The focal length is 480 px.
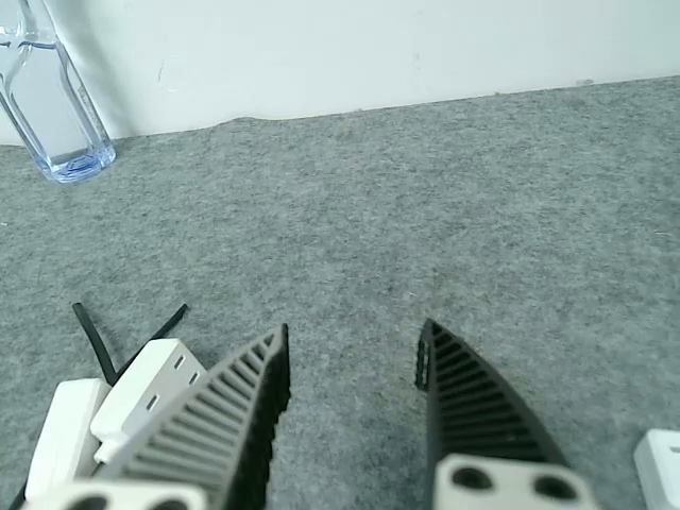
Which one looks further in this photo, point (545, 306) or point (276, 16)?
point (276, 16)

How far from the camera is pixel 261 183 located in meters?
0.36

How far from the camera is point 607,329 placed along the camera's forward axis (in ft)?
0.77

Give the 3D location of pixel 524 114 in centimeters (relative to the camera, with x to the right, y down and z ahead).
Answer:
(15.5, -11.9, 39.8)

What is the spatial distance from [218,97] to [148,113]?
6.8 cm

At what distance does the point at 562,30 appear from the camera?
39.1 centimetres

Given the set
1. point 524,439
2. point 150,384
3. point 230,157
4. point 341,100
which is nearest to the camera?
point 524,439

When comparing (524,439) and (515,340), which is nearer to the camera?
(524,439)

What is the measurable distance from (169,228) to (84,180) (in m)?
0.12

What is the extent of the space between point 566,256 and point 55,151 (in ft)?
1.25

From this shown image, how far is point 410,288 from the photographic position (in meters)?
0.27

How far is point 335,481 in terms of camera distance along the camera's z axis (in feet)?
0.64

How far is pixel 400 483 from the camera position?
191 mm

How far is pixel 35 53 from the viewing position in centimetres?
33.9

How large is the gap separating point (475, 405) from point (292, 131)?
0.36 m

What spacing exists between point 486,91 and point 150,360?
358 millimetres

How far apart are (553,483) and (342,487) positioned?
5.34 inches

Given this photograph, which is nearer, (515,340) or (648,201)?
(515,340)

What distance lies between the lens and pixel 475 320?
24.7cm

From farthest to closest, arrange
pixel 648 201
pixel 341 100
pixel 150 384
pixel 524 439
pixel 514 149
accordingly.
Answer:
pixel 341 100 > pixel 514 149 > pixel 648 201 > pixel 150 384 > pixel 524 439

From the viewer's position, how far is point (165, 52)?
15.72 inches

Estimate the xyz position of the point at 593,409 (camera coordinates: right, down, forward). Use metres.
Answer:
(0.110, 0.066, 0.206)

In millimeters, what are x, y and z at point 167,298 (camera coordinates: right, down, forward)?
(-101, 24, 283)
